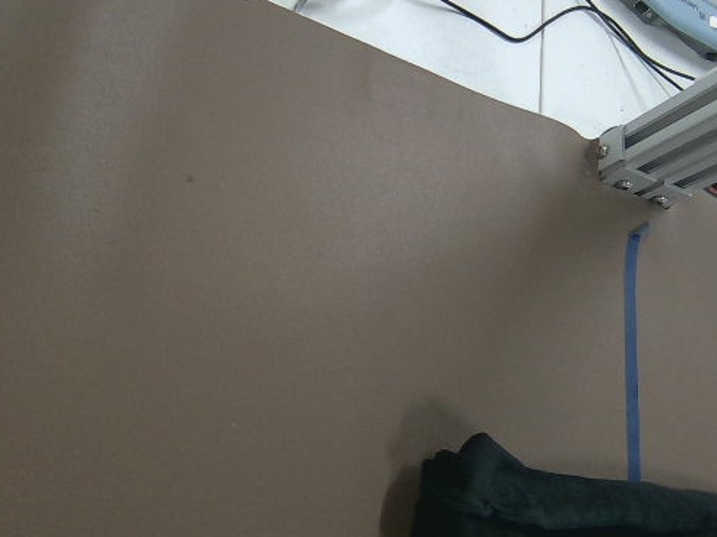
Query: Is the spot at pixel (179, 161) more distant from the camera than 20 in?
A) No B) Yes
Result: A) No
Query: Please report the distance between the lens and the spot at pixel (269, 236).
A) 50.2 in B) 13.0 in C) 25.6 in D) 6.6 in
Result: B) 13.0 in
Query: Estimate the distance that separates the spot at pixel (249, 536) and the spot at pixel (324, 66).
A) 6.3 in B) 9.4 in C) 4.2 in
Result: B) 9.4 in
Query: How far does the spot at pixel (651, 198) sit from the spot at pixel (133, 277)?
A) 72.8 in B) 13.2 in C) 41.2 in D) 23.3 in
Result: B) 13.2 in
